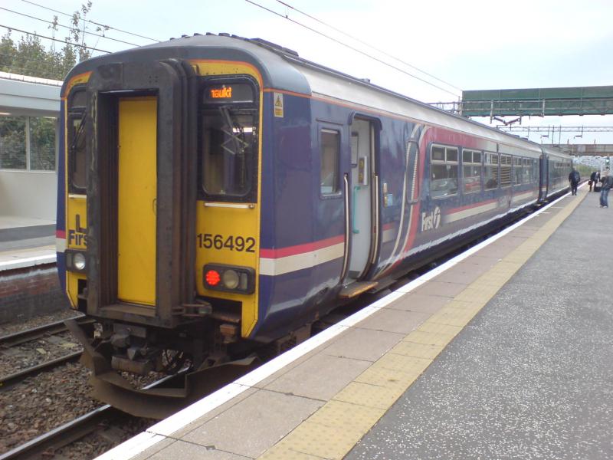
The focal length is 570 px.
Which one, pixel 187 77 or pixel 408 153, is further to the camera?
pixel 408 153

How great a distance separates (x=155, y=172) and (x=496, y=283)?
16.9ft

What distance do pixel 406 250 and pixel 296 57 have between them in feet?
11.7

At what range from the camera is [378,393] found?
4.09 meters

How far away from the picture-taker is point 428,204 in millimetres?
8898

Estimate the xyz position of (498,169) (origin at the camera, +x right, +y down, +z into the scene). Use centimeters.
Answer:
(488, -153, 1450)

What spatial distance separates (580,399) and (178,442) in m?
2.83

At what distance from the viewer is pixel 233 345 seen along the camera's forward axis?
16.6 feet

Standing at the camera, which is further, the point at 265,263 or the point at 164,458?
the point at 265,263

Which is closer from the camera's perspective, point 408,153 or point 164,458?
point 164,458

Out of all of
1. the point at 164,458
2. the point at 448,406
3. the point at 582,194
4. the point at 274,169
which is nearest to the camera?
the point at 164,458

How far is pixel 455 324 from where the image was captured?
5871 millimetres

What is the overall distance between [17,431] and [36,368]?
1307 mm

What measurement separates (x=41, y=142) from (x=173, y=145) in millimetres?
13996

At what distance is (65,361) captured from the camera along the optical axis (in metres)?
6.95

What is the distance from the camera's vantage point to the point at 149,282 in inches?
195

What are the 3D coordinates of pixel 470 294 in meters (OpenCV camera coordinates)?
(2.07, 0.82, 7.20)

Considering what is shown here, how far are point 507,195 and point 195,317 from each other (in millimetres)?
13036

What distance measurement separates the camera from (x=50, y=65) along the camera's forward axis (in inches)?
1406

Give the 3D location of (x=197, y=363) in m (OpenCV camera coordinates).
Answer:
(-0.97, 1.18, 5.07)

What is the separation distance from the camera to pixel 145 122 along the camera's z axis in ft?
16.0

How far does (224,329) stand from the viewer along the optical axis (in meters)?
4.71

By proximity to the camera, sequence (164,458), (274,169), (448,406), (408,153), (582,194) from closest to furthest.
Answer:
(164,458) < (448,406) < (274,169) < (408,153) < (582,194)
